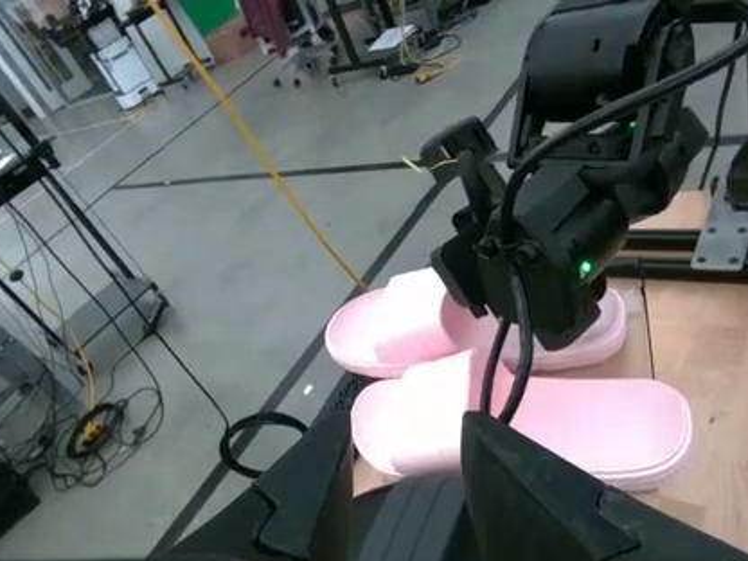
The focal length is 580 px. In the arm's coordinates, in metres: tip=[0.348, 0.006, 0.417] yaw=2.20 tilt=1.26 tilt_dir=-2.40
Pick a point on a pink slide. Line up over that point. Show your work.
Pink slide: at (403, 326)
Going straight down, the gripper lands: below the picture
Offset right in the picture ≈ -0.050 m
Offset up in the picture ≈ 0.347 m
Picture right, in the arm's axes = (cos(yaw), sin(yaw)) = (cos(2.20), sin(2.20)) = (-0.589, 0.808)
Picture up, in the arm's axes = (-sin(yaw), cos(yaw)) = (-0.808, -0.589)
Move = offset right × picture right + offset up × picture up = -0.050 × (-0.589, 0.808) + 0.347 × (-0.808, -0.589) = (-0.251, -0.245) m
Target = tip + move = (0.348, 0.006) + (-0.251, -0.245) = (0.097, -0.239) m
Length of the move = √((-0.251)² + (-0.245)²) = 0.351 m
Already lined up (within 0.02 m)? 0.351 ≥ 0.02, so no
